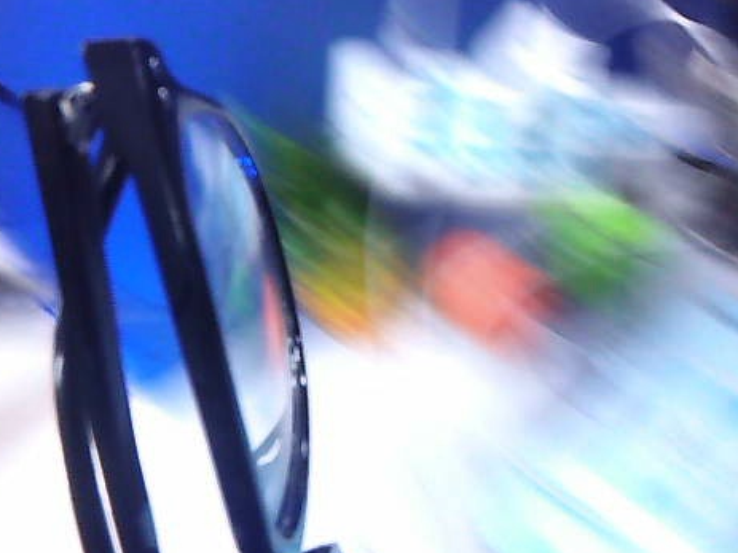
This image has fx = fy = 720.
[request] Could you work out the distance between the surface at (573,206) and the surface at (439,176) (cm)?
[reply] Just about 10.2 cm.
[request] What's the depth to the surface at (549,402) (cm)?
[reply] 48.9 cm.
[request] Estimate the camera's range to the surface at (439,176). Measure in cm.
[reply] The depth is 55.7 cm.
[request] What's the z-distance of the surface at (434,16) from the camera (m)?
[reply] Approximately 0.567 m.
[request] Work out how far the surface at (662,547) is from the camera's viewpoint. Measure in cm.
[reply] Close to 35.5 cm.
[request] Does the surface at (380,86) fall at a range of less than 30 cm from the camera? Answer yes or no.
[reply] No.
